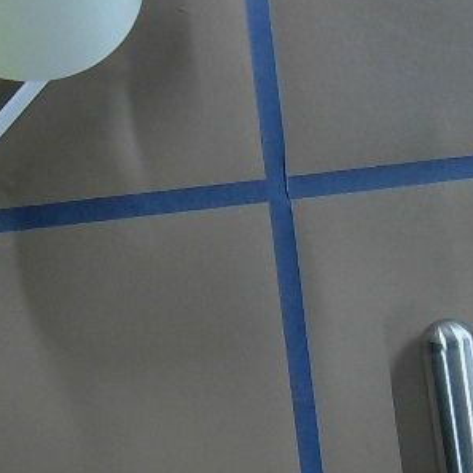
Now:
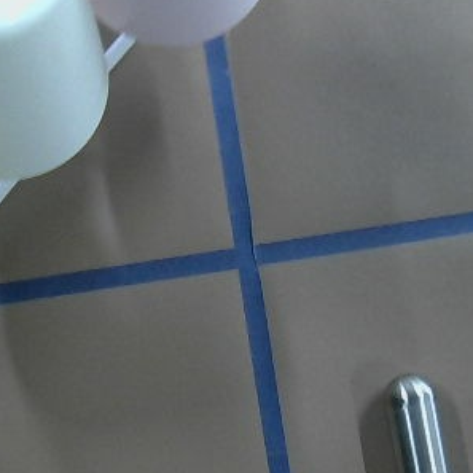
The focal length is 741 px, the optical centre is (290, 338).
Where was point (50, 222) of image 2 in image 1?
[68, 143]
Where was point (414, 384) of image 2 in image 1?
[454, 330]
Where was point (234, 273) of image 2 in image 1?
[264, 206]
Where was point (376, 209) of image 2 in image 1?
[418, 143]
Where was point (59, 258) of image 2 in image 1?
[78, 183]
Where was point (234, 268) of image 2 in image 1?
[265, 201]
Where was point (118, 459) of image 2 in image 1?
[135, 400]
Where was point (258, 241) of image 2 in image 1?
[291, 172]
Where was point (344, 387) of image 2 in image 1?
[377, 332]
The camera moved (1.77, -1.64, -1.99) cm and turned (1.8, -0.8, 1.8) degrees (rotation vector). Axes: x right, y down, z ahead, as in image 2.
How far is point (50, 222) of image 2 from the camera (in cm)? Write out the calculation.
Same point in image 1: (68, 143)
Lens distortion: small
Corrected for the turn = (68, 143) rotated by (-1.8, 0.8, -1.8) degrees = (75, 175)
Parallax in y = 175 - 222 = -47 px
Pixels from centre = 175 - 338 = -163 px
Depth = (focal length * move down - pixels from centre * move ahead) / parallax = (741 * (-1.64) - (-163) * (-1.99)) / (-47) = (-1215.24 - 324.37) / (-47) = -1539.61 / (-47) = 32.8 cm
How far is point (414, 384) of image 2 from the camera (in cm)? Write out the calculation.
Same point in image 1: (454, 330)
Lens distortion: small
Corrected for the turn = (454, 330) rotated by (-1.8, 0.8, -1.8) degrees = (465, 348)
Parallax in x = 465 - 414 = 51 px
Pixels from centre = 465 - 290 = 175 px
Depth = (focal length * move right - pixels from centre * move ahead) / parallax = (741 * 1.77 - 175 * (-1.99)) / 51 = (1311.57 - (-348.25)) / 51 = 1659.82 / 51 = 32.5 cm
